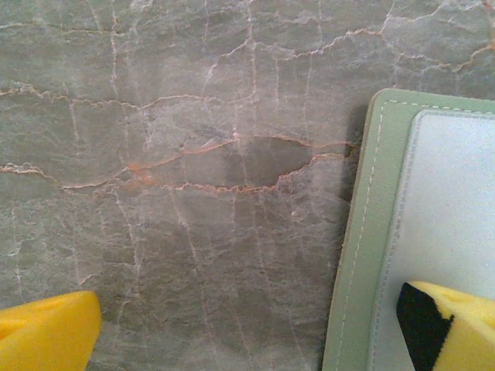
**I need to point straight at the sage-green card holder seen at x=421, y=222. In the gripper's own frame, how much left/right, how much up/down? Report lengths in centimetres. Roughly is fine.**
It's 5 centimetres right and 2 centimetres up in the gripper's frame.

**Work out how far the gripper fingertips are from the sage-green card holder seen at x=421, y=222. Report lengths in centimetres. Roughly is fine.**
Distance is 6 centimetres.

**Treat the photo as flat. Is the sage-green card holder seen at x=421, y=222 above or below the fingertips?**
The sage-green card holder seen at x=421, y=222 appears above the fingertips in the photo.

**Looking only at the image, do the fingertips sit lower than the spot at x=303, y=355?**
No.

